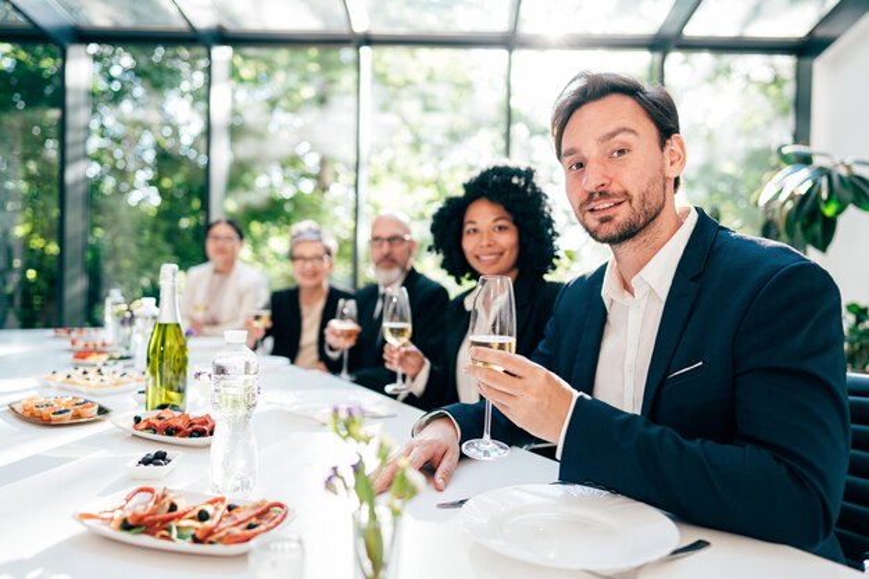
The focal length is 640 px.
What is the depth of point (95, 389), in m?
1.890
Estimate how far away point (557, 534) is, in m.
0.910
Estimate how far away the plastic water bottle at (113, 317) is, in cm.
319.5
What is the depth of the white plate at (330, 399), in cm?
185.6
